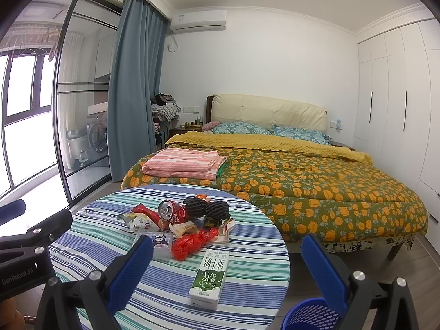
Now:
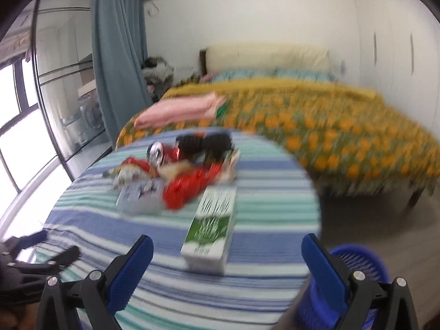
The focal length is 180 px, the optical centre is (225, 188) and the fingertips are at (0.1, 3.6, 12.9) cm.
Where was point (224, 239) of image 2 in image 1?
[220, 287]
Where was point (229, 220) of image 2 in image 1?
[223, 274]
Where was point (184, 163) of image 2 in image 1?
[190, 224]
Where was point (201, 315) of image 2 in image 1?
out of view
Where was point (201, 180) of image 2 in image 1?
[202, 240]
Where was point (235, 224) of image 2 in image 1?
[226, 276]
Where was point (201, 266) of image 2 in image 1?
[201, 304]
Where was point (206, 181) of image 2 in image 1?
[206, 241]
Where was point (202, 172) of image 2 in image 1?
[203, 233]
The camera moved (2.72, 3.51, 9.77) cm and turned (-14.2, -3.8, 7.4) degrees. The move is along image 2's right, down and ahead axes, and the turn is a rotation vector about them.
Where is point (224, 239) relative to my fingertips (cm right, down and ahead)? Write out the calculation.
Same point in image 1: (220, 287)
Lens distortion: large, but it mostly cancels out here
Corrected for the turn = (220, 287) rotated by (14.2, 3.8, -7.4) degrees = (241, 234)
Shift in x = 241 - 224 = 17 px
Pixels from centre = 241 - 225 = 16 px
Depth = (focal length * move right - pixels from centre * move ahead) / shift = (180 * 2.72 - 16 * 9.77) / 17 = (489.6 - 156.32) / 17 = 333.28 / 17 = 19.6 cm
Right of the camera = (x - centre x) * depth / focal length = (224 - 225) * 19.6 / 180 = -0.1 cm
Down from the camera = (y - centre y) * depth / focal length = (239 - 188) * 19.6 / 180 = 5.6 cm
From the fingertips = (right, down, depth) - fingertips = (-0.1, 5.6, 19.6) - (0.1, 3.6, 12.9) = (-0.2, 2.0, 6.7) cm
If I closed now, would that point be between the fingertips? no
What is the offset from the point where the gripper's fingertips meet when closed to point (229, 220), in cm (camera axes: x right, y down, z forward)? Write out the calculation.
Same point in image 1: (223, 274)
Lens distortion: too large to triangulate
Depth by eye ≈ 22.0 cm
Right of the camera = (x - centre x) * depth / focal length = (229 - 225) * 22.0 / 180 = 0.5 cm
Down from the camera = (y - centre y) * depth / focal length = (220 - 188) * 22.0 / 180 = 3.9 cm
From the fingertips = (right, down, depth) - fingertips = (0.5, 3.9, 22.0) - (0.1, 3.6, 12.9) = (0.4, 0.3, 9.1) cm
If I closed now, would that point be between the fingertips? no
